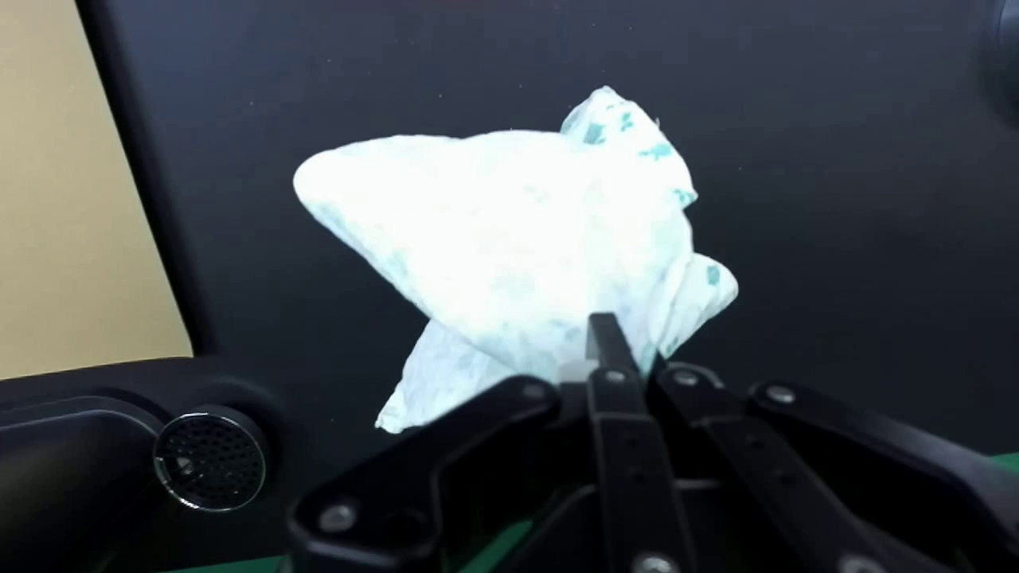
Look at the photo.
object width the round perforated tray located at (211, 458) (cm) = 9.5
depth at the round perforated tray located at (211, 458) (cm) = 47.9
